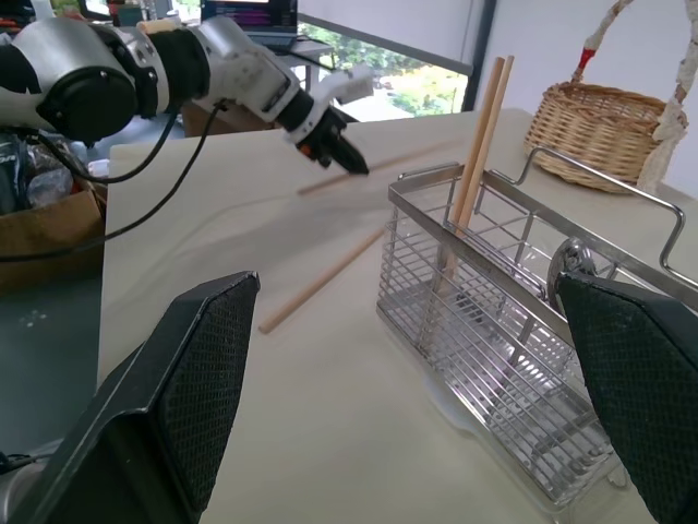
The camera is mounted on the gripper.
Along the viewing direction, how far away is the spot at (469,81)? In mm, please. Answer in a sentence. In this image, the depth of the spot at (469,81) is roughly 1193mm.
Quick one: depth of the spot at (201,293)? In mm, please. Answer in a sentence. The camera is separated from the spot at (201,293) by 81mm.
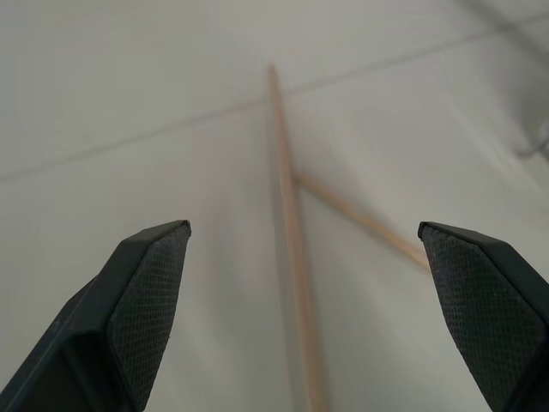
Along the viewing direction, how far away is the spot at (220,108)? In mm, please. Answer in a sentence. In this image, the depth of the spot at (220,108) is roughly 230mm.
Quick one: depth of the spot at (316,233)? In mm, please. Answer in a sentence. The camera is separated from the spot at (316,233) by 187mm.
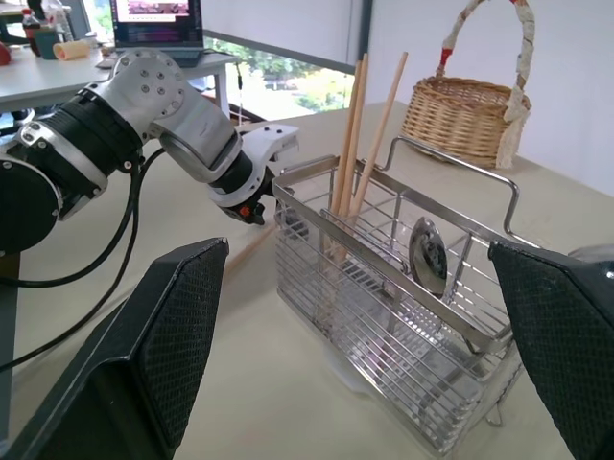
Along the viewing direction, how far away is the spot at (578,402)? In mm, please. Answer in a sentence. In this image, the depth of the spot at (578,402) is roughly 68mm.
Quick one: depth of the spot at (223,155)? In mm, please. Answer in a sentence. The camera is separated from the spot at (223,155) by 342mm.
